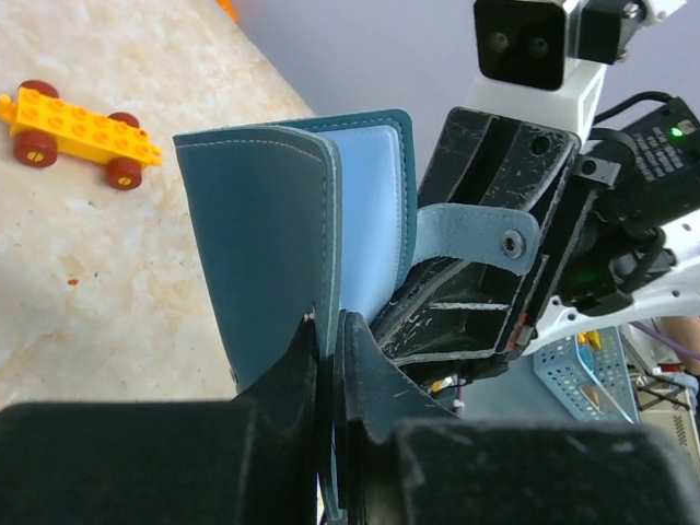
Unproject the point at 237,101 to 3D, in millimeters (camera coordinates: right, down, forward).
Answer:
(-133, -191, 554)

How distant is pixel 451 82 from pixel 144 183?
17.60 inches

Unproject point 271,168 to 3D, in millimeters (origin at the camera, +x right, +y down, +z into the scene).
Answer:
(-20, -24, 122)

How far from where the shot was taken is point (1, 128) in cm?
33.1

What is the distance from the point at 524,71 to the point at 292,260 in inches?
5.83

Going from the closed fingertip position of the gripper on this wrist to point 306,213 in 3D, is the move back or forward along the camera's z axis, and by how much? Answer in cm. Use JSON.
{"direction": "back", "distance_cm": 3.1}

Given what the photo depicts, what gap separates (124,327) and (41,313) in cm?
5.4

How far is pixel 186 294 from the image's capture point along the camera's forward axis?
15.24 inches

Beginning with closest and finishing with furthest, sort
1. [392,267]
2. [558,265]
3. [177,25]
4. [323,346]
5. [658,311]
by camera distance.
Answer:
[323,346], [392,267], [558,265], [658,311], [177,25]

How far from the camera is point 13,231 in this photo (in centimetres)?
30.7

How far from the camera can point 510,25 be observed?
0.20 m

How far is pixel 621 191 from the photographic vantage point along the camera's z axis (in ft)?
0.82

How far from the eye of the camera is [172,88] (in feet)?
1.58

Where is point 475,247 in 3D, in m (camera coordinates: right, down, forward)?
(0.047, -0.006, 0.180)

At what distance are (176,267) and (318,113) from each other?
0.43 meters

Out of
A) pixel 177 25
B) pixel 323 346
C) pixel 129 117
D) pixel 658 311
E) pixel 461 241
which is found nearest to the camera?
pixel 323 346

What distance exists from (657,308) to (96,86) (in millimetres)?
548

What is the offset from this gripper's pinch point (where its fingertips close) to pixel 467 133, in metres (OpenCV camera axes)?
(0.056, -0.076, 0.061)

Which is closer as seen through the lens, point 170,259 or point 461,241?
point 461,241

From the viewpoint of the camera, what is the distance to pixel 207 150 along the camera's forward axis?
133 millimetres

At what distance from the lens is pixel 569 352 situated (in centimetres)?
79.0

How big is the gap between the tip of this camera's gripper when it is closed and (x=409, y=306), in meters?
0.04

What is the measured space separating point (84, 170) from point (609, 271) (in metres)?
0.39

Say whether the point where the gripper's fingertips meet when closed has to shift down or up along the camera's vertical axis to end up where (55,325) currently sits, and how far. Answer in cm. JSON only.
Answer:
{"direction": "down", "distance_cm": 2.2}

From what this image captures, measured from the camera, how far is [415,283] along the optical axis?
0.18 m

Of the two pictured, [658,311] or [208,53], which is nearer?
[658,311]
